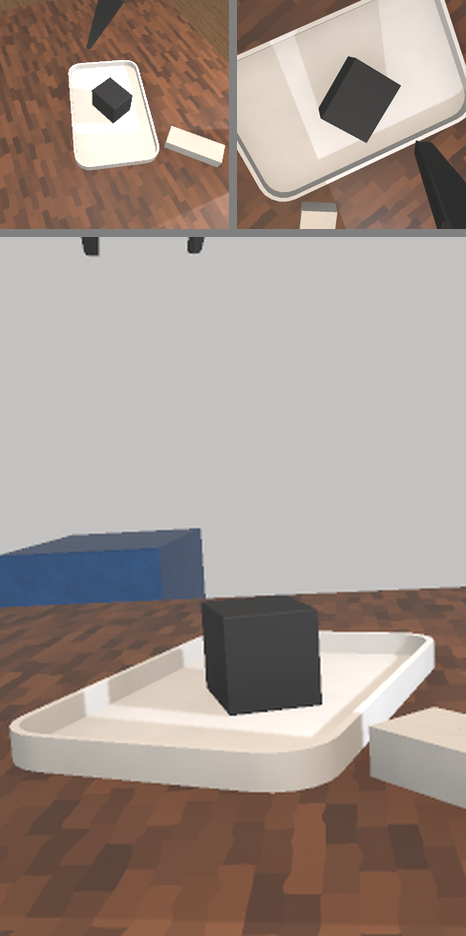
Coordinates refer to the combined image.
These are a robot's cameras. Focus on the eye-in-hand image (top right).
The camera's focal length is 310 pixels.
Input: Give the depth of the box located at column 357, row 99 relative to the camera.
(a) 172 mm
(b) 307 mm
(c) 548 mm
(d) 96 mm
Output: (b)
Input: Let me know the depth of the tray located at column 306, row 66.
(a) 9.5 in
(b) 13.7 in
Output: (b)
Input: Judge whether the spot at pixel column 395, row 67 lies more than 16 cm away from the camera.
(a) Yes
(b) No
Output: (a)
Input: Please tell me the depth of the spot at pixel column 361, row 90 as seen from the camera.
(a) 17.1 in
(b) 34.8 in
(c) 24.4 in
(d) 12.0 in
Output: (d)
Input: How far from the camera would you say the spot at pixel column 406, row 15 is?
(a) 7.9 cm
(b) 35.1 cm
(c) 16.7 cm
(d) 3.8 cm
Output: (b)
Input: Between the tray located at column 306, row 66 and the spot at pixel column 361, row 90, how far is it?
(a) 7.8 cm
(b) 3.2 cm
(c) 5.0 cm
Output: (a)
